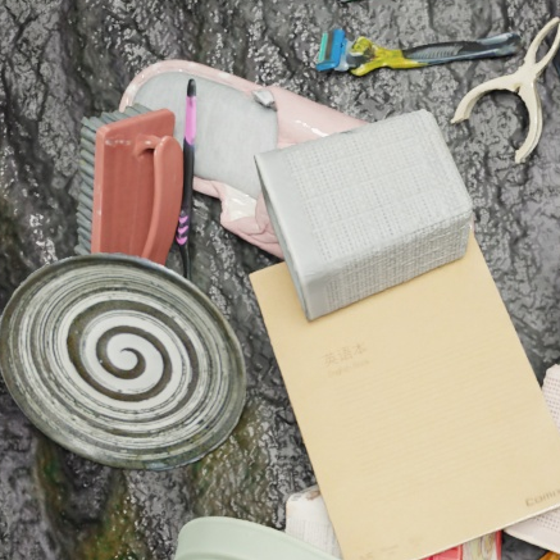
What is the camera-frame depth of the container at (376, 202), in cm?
73.4
